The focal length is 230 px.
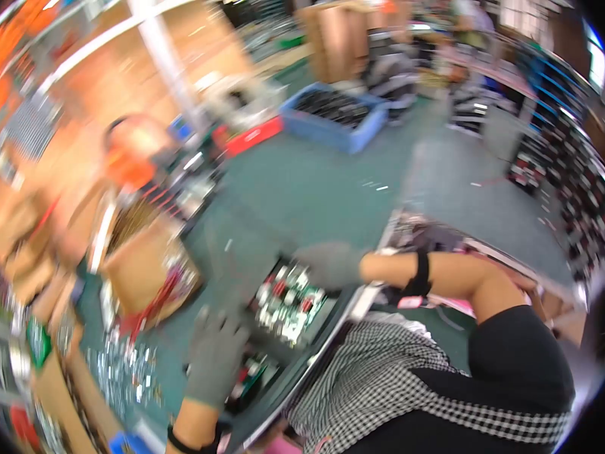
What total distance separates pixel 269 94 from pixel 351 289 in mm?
686

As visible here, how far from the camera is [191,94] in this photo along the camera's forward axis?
0.600 m

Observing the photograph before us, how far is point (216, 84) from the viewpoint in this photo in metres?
0.663

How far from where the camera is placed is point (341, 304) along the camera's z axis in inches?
16.27

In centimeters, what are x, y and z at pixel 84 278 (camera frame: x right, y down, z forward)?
(-76.3, 19.7, 53.5)

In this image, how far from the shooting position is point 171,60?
0.449 meters

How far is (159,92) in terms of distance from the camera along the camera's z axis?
0.640 meters

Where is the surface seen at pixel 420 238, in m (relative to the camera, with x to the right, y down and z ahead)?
(0.455, 0.046, 0.816)

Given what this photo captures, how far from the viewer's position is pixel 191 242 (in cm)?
53.7

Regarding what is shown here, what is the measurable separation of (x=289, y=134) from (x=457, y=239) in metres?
0.574

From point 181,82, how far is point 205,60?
28.2 centimetres

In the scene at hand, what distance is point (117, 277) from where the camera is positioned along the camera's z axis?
43.2 centimetres

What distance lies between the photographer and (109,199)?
505mm

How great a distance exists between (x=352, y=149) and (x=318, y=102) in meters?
0.181

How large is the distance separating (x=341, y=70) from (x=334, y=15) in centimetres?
22.3

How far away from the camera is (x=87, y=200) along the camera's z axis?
1.605ft

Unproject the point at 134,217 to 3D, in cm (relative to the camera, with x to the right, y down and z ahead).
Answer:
(-50.3, -2.3, 56.7)
